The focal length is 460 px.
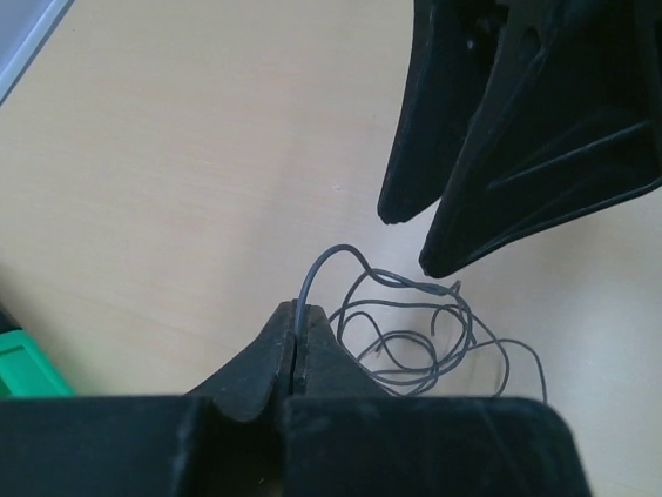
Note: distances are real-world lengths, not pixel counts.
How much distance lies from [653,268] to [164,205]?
34.9 centimetres

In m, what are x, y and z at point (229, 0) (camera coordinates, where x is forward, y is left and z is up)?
(0.458, 0.101, 0.246)

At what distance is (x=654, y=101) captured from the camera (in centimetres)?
13.1

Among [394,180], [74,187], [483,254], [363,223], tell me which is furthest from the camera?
[74,187]

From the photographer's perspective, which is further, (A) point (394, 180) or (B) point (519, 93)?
(A) point (394, 180)

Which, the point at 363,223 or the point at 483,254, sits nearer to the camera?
the point at 483,254

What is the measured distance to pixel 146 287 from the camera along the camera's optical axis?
343 mm

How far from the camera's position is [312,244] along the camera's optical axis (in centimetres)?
33.4

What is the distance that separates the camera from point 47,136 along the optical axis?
0.425 metres

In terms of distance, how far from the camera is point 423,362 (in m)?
0.288

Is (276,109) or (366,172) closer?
(366,172)

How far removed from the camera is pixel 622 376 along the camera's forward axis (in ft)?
0.874

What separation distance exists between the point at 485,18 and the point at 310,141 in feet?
0.703

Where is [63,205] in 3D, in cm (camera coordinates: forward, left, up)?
(38.9, 23.0, 3.7)

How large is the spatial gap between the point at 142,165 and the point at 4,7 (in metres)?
0.265

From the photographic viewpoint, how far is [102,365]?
323mm

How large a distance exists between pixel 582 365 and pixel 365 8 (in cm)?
34.4

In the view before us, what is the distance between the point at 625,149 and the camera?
14.5cm

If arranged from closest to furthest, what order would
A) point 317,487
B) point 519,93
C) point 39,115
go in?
point 317,487, point 519,93, point 39,115

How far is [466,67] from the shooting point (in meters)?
0.177

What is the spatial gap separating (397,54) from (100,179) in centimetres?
27.6

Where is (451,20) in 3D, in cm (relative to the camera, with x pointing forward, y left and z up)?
(16.6, -4.3, 8.1)

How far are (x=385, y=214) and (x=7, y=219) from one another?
0.364m
